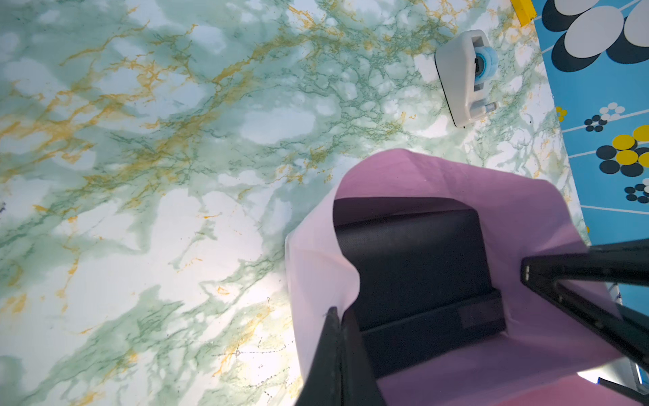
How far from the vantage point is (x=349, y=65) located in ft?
0.99

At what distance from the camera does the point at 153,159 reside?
21.7 centimetres

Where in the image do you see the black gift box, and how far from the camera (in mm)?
(414,267), 159 mm

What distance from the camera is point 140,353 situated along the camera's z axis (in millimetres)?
208

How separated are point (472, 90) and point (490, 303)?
285mm

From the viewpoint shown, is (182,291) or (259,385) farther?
(259,385)

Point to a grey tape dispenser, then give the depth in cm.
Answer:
(463, 76), 32.1 cm

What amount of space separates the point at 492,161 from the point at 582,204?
345mm

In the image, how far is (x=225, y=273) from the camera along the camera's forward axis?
235mm

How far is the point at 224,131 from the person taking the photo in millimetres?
242

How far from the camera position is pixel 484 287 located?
0.553ft

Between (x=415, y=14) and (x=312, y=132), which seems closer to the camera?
(x=312, y=132)

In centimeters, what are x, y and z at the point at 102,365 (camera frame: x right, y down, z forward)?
(-20.3, 14.3, 19.8)

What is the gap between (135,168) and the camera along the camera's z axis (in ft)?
0.70

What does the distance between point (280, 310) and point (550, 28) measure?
28.69 inches

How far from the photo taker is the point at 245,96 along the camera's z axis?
25.2 centimetres

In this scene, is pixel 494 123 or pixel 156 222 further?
pixel 494 123

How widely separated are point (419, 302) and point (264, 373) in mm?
196

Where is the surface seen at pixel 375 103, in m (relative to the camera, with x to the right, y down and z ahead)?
(0.055, -0.112, 0.313)
